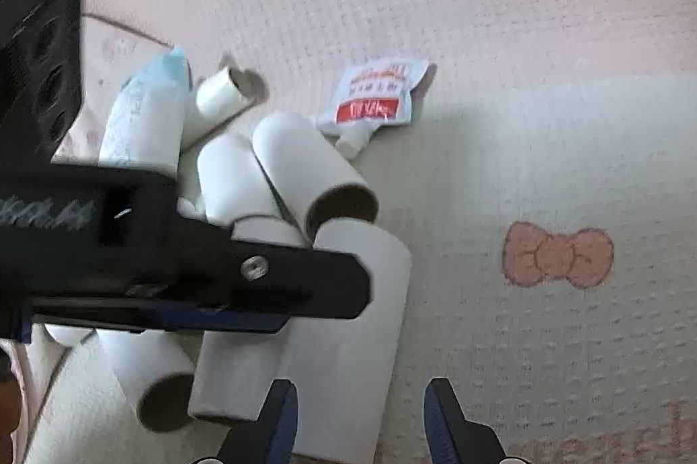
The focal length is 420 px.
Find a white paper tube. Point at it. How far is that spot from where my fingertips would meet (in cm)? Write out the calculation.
Where the fingertips would meet: pixel (363, 398), depth ≈ 12.9 cm
White paper tube: pixel (339, 362), depth ≈ 16.8 cm
Forward = object depth − fingertip depth = 16.8 − 12.9 = 3.9 cm
Right of the fingertips ≈ -0.9 cm
Down from the fingertips ≈ -0.4 cm
Distance = √(forward² + right² + down²) = √(3.9² + (-0.9)² + (-0.4)²) = 4.0 cm
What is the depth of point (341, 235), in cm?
19.2
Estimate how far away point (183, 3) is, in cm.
31.3
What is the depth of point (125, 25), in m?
0.34
